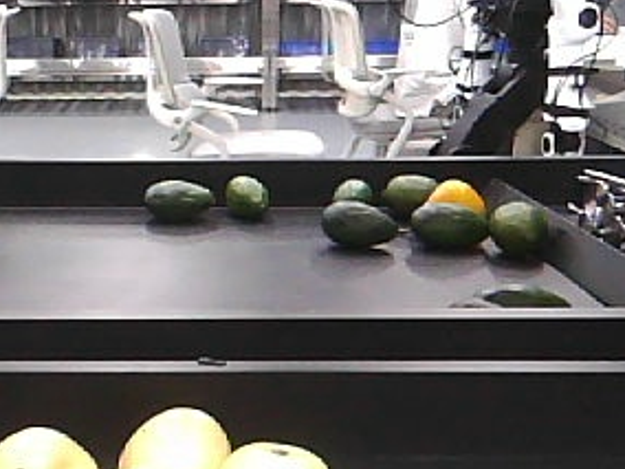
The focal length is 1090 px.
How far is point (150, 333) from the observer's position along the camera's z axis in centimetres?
90.1

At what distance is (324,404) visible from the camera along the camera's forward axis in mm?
818

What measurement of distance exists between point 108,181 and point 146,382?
83.7 cm

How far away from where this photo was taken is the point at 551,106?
2445 mm

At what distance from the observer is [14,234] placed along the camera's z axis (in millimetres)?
1427

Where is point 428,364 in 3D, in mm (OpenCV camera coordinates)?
(86, 98, 832)

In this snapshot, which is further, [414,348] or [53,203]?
[53,203]

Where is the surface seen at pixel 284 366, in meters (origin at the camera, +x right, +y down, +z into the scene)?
(-0.021, 0.100, 0.820)

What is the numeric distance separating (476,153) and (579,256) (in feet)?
4.098

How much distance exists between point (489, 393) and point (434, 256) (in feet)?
1.851

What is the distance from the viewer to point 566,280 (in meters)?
1.286

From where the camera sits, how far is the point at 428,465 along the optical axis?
0.820 metres

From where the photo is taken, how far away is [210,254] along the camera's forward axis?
136.1 cm

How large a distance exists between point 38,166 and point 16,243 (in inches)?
9.58

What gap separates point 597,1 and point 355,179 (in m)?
0.990

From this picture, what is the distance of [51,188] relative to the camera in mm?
1589

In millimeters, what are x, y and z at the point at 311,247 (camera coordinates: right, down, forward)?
(-3, 17, 1401)

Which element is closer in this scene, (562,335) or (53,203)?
(562,335)

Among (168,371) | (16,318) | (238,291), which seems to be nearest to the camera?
(168,371)

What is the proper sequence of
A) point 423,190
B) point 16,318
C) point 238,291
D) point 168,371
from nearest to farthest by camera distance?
point 168,371 → point 16,318 → point 238,291 → point 423,190

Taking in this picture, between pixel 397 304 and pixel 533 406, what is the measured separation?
0.354 metres

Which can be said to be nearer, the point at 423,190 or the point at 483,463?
the point at 483,463

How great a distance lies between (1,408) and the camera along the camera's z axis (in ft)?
2.607
